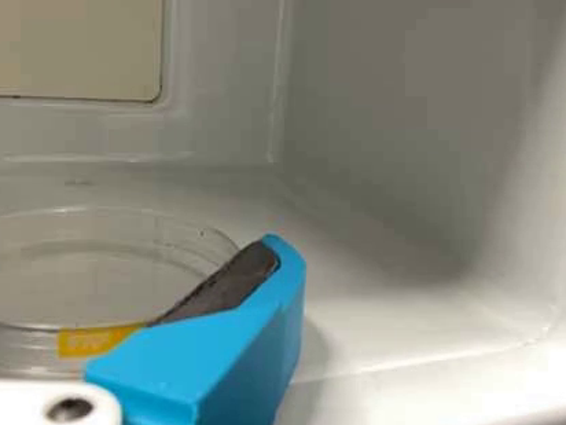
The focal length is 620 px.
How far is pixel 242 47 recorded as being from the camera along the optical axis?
33.7 cm

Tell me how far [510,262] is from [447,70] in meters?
0.074

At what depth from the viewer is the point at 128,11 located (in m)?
0.317

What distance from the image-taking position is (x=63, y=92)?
317mm

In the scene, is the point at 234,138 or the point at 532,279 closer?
the point at 532,279

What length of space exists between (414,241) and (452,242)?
0.069 ft

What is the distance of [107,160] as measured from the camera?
1.086ft

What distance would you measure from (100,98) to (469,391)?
0.242m

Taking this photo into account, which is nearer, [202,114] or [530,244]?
[530,244]

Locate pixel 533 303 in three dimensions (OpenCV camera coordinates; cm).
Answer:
(7.7, 2.8, 19.5)

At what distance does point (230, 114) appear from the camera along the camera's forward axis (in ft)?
1.135

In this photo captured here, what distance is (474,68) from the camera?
21.7 cm

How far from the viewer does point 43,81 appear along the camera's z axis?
0.313 m

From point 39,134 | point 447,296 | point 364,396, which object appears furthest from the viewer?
point 39,134

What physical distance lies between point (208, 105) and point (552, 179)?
0.662 ft

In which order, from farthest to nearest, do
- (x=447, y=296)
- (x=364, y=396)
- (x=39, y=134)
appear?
1. (x=39, y=134)
2. (x=447, y=296)
3. (x=364, y=396)

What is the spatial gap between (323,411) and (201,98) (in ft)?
0.745

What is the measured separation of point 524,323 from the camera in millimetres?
191

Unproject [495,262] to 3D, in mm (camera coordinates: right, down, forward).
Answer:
(70, 16, 210)

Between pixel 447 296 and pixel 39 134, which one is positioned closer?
pixel 447 296

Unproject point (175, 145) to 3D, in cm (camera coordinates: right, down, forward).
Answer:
(-6.0, -3.7, 34.1)

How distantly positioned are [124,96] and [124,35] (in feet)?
0.105

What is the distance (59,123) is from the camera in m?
0.321
